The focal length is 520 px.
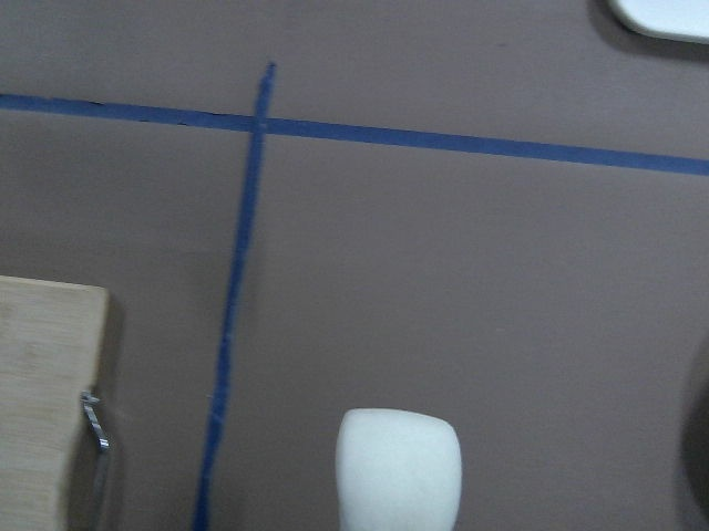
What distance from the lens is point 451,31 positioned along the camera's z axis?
32.3 cm

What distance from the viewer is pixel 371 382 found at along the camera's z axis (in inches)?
12.37

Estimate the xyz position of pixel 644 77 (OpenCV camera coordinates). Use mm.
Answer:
(181, -120, 322)

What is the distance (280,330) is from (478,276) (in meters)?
0.126

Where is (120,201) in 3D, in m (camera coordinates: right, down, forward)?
(-0.145, -0.041, 0.318)

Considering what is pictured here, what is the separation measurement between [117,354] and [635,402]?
317 millimetres

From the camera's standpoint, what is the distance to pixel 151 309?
1.031 feet

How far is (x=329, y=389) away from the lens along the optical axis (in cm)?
31.4

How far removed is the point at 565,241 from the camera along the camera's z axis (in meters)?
0.319

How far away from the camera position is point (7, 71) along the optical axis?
321mm

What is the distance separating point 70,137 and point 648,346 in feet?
1.249

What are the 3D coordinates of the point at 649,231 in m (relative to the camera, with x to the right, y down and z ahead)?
(0.183, -0.023, 0.319)

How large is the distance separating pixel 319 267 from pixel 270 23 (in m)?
0.156

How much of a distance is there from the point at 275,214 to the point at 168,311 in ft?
0.289

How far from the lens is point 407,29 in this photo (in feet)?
1.060

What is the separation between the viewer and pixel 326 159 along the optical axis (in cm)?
32.0

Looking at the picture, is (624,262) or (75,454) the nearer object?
(75,454)

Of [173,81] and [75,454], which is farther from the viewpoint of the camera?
[173,81]

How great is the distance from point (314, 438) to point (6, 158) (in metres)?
0.258

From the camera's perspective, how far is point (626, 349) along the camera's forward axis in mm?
316
